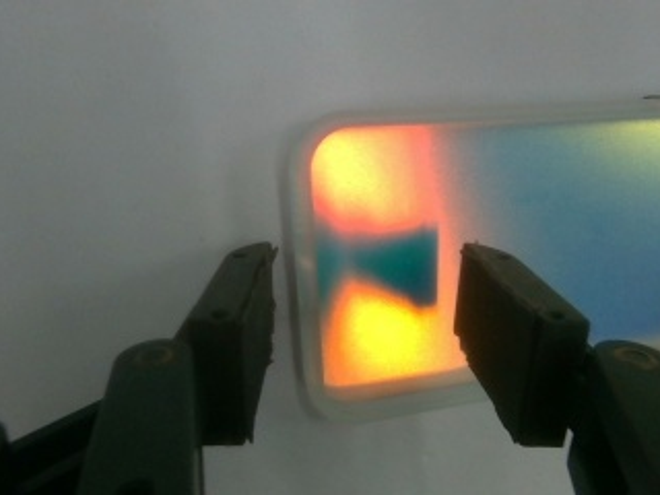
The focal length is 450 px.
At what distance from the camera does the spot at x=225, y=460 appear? roughly 11.6 centimeters
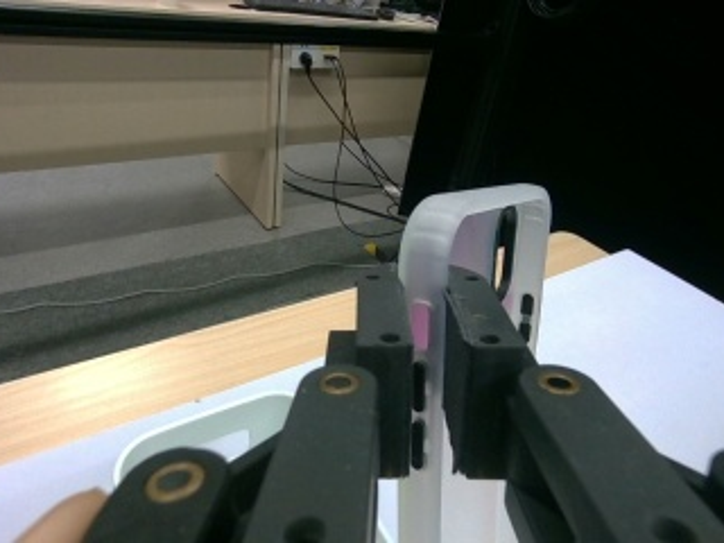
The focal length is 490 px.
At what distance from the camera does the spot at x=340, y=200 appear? roughly 214.7 centimeters
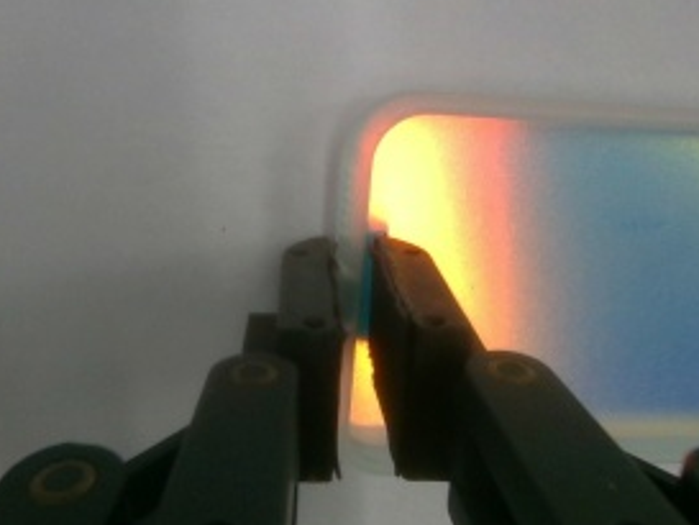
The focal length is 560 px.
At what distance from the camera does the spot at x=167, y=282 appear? roughly 12.1 centimeters
